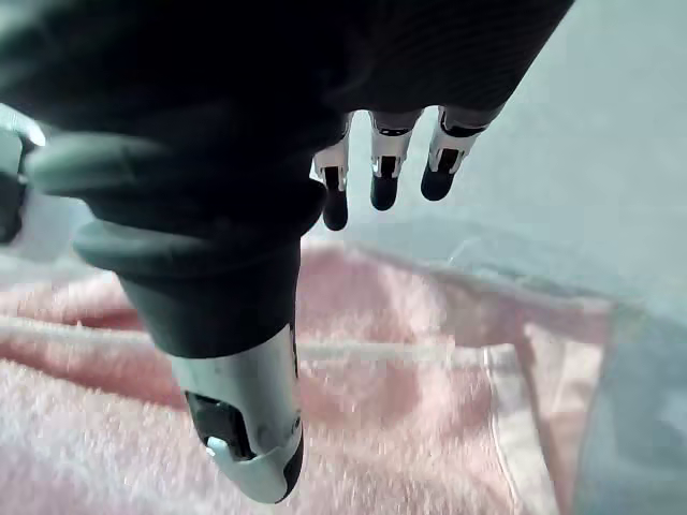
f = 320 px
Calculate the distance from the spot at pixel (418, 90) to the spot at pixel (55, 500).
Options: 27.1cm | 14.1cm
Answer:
27.1cm
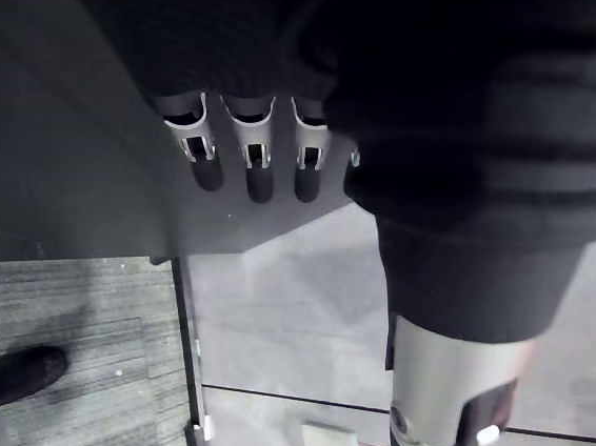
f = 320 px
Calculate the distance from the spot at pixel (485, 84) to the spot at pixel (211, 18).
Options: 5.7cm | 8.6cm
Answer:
5.7cm
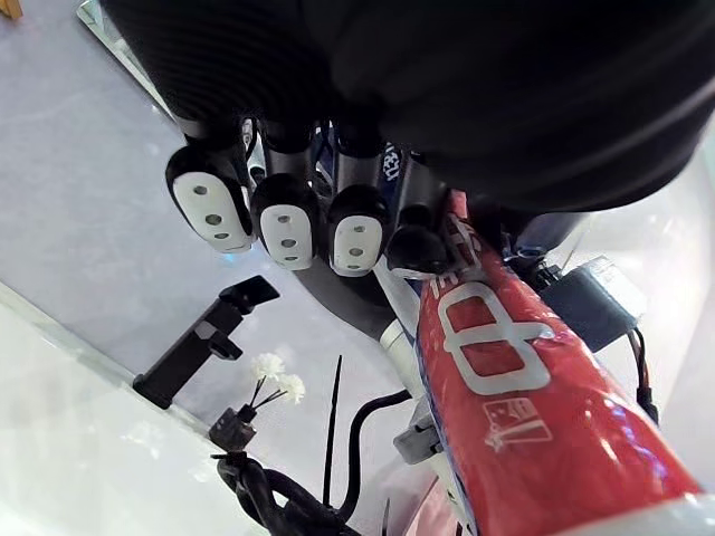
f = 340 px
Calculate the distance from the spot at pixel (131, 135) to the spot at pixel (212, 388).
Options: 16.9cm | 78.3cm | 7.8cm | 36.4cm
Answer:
36.4cm
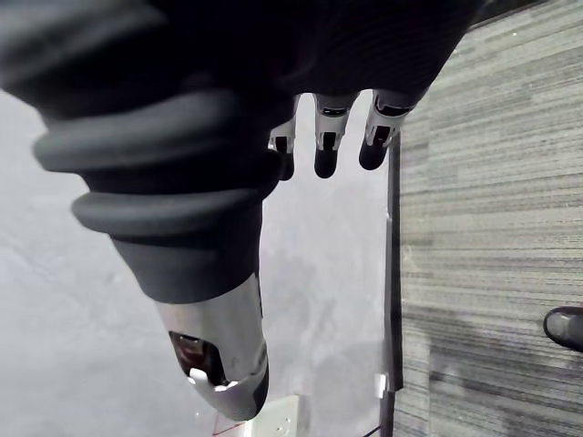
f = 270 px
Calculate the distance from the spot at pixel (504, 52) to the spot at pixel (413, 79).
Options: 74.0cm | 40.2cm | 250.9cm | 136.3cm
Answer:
74.0cm
